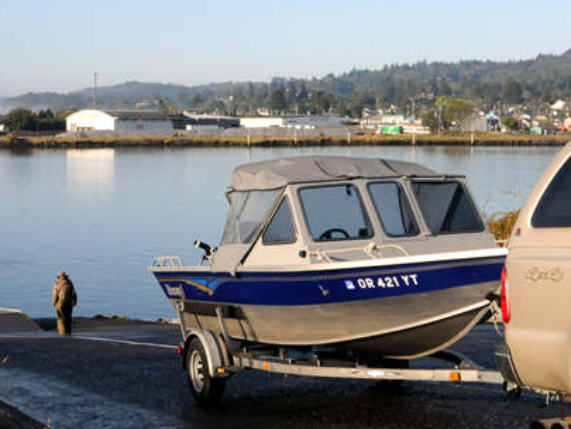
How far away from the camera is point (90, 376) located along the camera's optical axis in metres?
13.9

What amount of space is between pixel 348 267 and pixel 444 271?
0.94 meters

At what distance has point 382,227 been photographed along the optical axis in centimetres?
1118

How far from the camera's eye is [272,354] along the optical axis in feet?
38.7

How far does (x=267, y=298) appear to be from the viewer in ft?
35.4

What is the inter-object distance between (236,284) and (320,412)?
5.51ft

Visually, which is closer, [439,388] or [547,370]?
[547,370]

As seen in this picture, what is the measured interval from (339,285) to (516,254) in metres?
2.76

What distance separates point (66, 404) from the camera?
11776mm

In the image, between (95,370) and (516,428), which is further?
(95,370)

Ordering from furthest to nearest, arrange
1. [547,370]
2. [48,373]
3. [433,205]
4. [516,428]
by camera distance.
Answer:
[48,373] → [433,205] → [516,428] → [547,370]

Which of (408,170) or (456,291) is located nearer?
(456,291)

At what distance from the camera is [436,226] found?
11.5 metres

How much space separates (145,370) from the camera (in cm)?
1434

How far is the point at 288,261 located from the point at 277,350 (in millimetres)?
1111

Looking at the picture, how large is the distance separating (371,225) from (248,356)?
1.98m

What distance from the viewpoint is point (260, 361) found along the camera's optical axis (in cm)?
1091

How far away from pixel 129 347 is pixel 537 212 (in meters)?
11.2

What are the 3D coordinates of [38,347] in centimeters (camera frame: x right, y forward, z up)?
(-426, 1773, -230)

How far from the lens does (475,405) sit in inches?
421

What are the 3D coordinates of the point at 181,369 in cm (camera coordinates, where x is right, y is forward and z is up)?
(-147, 1438, -217)

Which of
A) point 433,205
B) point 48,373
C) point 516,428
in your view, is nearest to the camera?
point 516,428

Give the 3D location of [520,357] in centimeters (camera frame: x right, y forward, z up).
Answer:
(172, 740, -105)
